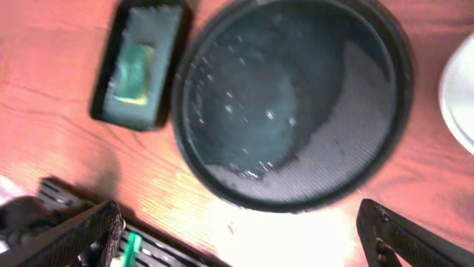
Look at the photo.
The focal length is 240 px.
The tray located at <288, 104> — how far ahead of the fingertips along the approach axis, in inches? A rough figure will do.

11 inches forward.

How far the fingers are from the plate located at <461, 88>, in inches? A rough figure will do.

It measures 13 inches.

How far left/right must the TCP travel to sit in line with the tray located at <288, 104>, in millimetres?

Maybe 78 millimetres to the right.

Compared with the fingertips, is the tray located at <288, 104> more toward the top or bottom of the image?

The tray located at <288, 104> is nearer the top of the image than the fingertips.

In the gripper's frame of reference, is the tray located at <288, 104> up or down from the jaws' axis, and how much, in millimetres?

Move 40 millimetres down.

